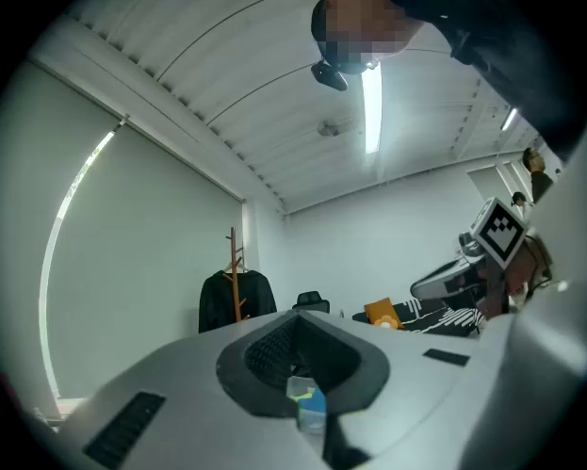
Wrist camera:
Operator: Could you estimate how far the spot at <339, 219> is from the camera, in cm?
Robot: 258
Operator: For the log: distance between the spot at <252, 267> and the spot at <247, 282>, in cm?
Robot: 77
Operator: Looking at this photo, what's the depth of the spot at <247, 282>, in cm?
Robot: 97
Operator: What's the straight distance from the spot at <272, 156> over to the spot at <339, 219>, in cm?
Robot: 159
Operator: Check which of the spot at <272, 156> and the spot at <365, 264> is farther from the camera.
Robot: spot at <365, 264>
